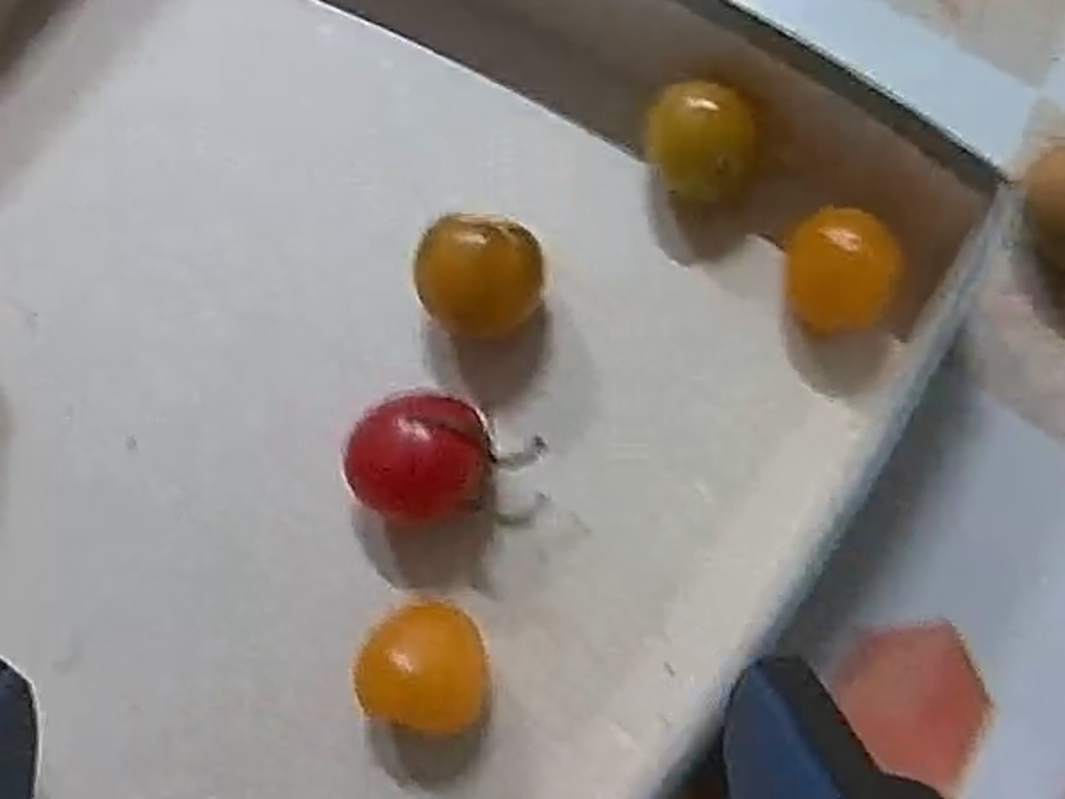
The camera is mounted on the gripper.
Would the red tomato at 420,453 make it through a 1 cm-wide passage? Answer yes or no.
no
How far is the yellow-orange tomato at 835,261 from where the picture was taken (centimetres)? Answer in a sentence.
The scene depth at the yellow-orange tomato at 835,261 is 17.2 cm.
